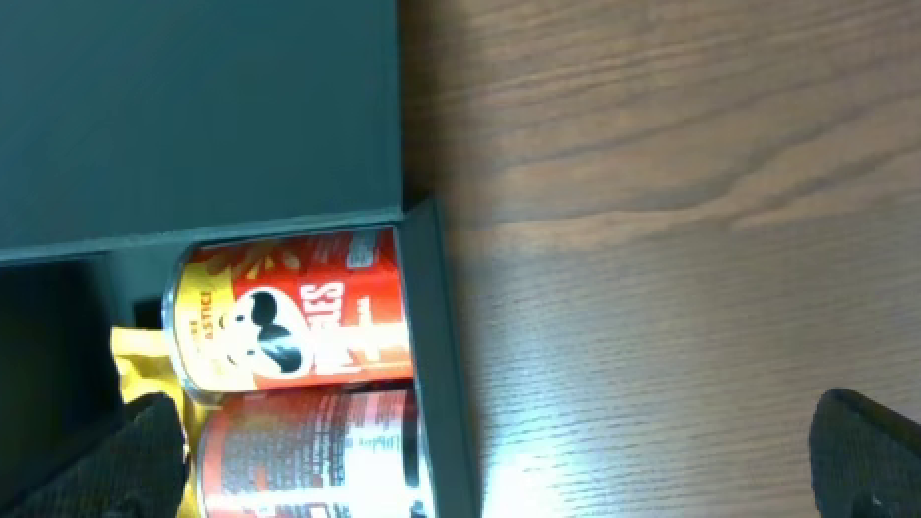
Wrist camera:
[INFO] finger-to-metal-ended can seen at <282, 305> gap: 7 inches.
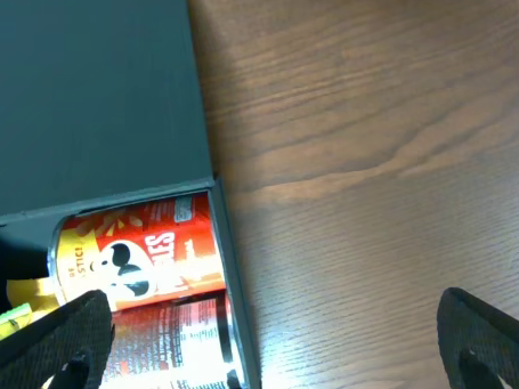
[INFO] finger-to-lid seen at <57, 121> gap: 8 inches.
